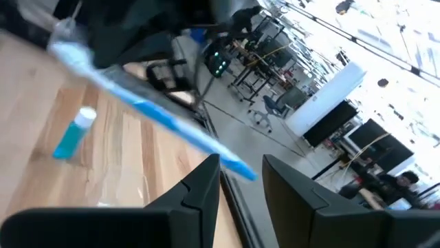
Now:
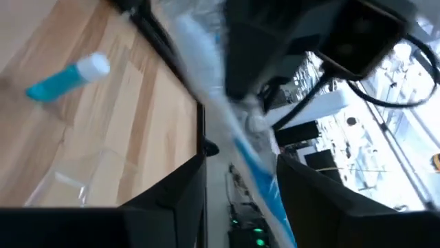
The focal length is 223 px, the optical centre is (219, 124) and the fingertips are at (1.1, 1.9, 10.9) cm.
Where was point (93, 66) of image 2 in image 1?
[83, 116]
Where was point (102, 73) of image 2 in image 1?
[92, 118]
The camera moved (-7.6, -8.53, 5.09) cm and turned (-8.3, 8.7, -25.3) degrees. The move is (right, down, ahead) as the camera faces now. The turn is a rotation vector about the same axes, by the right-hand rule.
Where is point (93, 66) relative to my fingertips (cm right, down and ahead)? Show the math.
Same point in image 1: (83, 116)
Lens distortion: small
Without the rotation = (83, 116) rotated by (8.3, -8.7, 25.3) degrees = (53, 7)
Disparity in y = 7 - 66 = -59 px
Pixels from centre = 7 - 124 = -117 px
Depth = (focal length * move down - pixels from centre * move ahead) / disparity = (223 * (-8.53) - (-117) * 5.09) / (-59) = (-1902.19 - (-595.53)) / (-59) = -1306.66 / (-59) = 22.1 cm
Right of the camera ≈ -12.7 cm
Down from the camera ≈ -5.8 cm
From the fingertips = (right, down, depth) - fingertips = (-12.7, -5.8, 22.1) - (1.1, 1.9, 10.9) = (-13.8, -7.7, 11.2) cm
Is that point where the fingertips would close? no
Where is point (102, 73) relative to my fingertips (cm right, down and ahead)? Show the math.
Same point in image 1: (92, 118)
Lens distortion: small
Without the rotation = (92, 118) rotated by (8.3, -8.7, 25.3) degrees = (63, 14)
Disparity in y = 14 - 73 = -59 px
Pixels from centre = 14 - 124 = -110 px
Depth = (focal length * move down - pixels from centre * move ahead) / disparity = (223 * (-8.53) - (-110) * 5.09) / (-59) = (-1902.19 - (-559.9)) / (-59) = -1342.29 / (-59) = 22.8 cm
Right of the camera = (x - centre x) * depth / focal length = (102 - 219) * 22.8 / 223 = -12.0 cm
Down from the camera = (y - centre y) * depth / focal length = (73 - 124) * 22.8 / 223 = -5.2 cm
From the fingertips = (right, down, depth) - fingertips = (-12.0, -5.2, 22.8) - (1.1, 1.9, 10.9) = (-13.1, -7.1, 11.9) cm
Is that point where the fingertips would close? no
